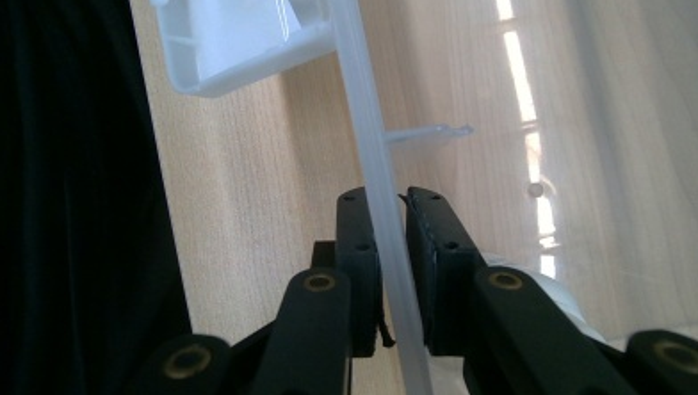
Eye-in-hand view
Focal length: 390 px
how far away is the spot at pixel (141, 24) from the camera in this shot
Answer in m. 0.168 metres
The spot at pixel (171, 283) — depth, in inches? 8.8 inches
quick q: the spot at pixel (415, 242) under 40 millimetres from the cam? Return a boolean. false
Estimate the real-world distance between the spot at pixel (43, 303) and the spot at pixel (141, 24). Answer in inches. 5.3 inches
